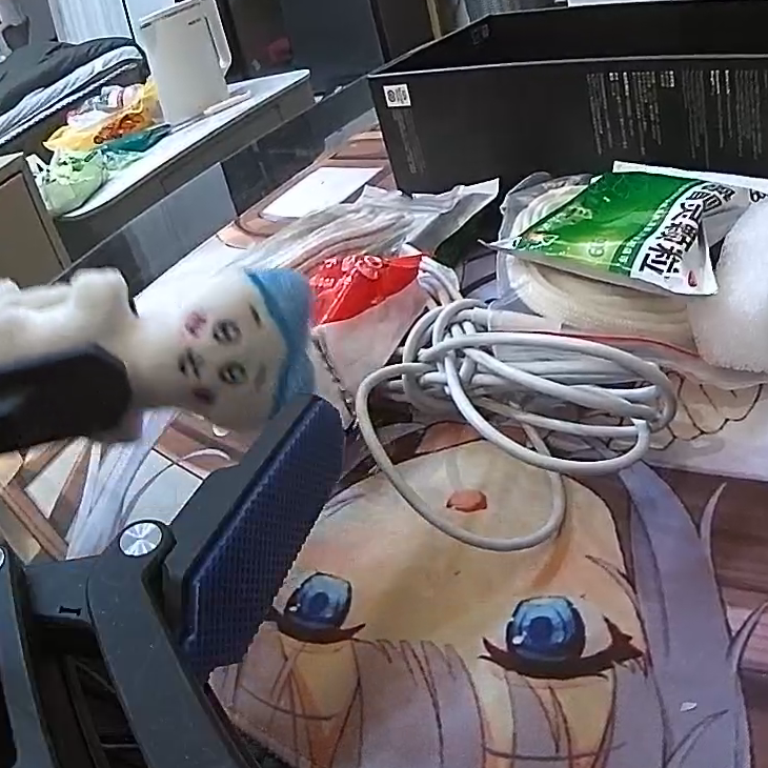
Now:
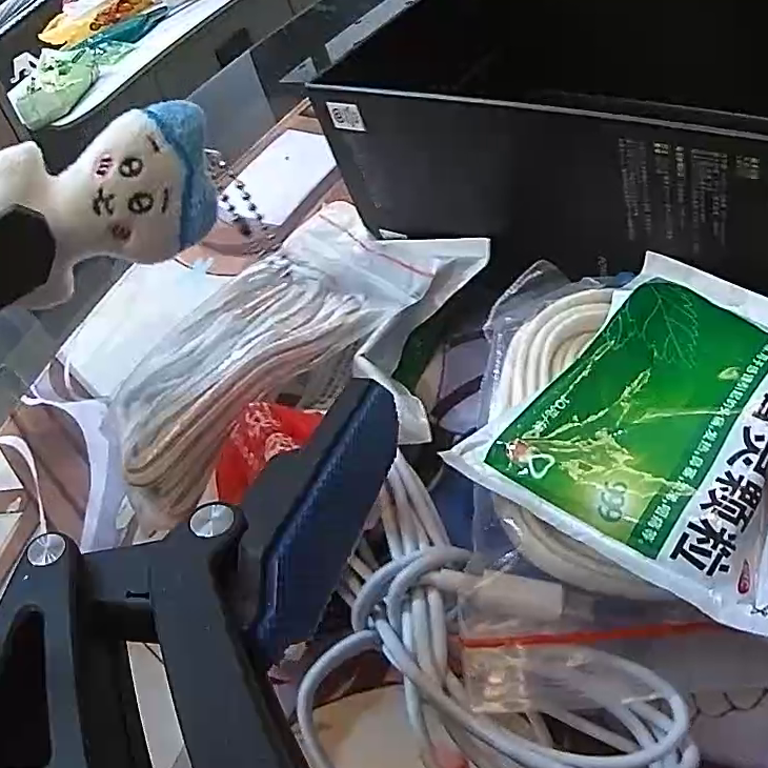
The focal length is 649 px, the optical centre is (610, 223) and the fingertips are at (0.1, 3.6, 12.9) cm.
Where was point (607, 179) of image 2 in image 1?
[580, 108]
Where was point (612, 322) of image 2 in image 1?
[590, 187]
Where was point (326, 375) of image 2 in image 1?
[379, 252]
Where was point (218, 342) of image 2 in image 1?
[293, 237]
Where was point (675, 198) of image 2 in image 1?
[626, 113]
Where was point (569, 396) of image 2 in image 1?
[563, 211]
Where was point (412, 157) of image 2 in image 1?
[443, 123]
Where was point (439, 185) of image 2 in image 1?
[461, 141]
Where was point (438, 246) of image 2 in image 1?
[458, 191]
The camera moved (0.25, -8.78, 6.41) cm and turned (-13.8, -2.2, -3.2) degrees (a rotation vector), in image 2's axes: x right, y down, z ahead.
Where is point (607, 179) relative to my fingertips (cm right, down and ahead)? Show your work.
Same point in image 1: (580, 108)
Lens distortion: small
Corrected for the turn = (580, 108) rotated by (13.8, 2.2, 3.2) degrees = (615, -65)
Shift in y = -65 − 179 = -244 px
Pixels from centre = -65 − 223 = -288 px
Depth = (focal length × move down − pixels from centre × move ahead) ÷ shift = (649 × (-8.78) − (-288) × 6.41) ÷ (-244) = (-5698.22 − (-1846.08)) ÷ (-244) = -3852.14 ÷ (-244) = 15.8 cm
Right of the camera = (x − centre x) × depth ÷ focal length = (607 − 610) × 15.8 ÷ 649 = -0.1 cm
Down from the camera = (y − centre y) × depth ÷ focal length = (179 − 223) × 15.8 ÷ 649 = -1.1 cm
Offset = (right, down, depth) − fingertips = (-0.1, -1.1, 15.8) − (0.1, 3.6, 12.9) = (-0.2, -4.7, 2.9) cm
Is that point where the fingertips would close? no
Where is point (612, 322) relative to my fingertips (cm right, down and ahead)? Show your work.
Same point in image 1: (590, 187)
Lens distortion: small
Corrected for the turn = (590, 187) rotated by (13.8, 2.2, 3.2) degrees = (621, 25)
Shift in y = 25 − 322 = -297 px
Pixels from centre = 25 − 223 = -198 px
Depth = (focal length × move down − pixels from centre × move ahead) ÷ shift = (649 × (-8.78) − (-198) × 6.41) ÷ (-297) = (-5698.22 − (-1269.18)) ÷ (-297) = -4429.04 ÷ (-297) = 14.9 cm
Right of the camera = (x − centre x) × depth ÷ focal length = (612 − 610) × 14.9 ÷ 649 = 0.0 cm
Down from the camera = (y − centre y) × depth ÷ focal length = (322 − 223) × 14.9 ÷ 649 = 2.3 cm
Offset = (right, down, depth) − fingertips = (0.0, 2.3, 14.9) − (0.1, 3.6, 12.9) = (-0.1, -1.3, 2.0) cm
Is that point where the fingertips would close? no
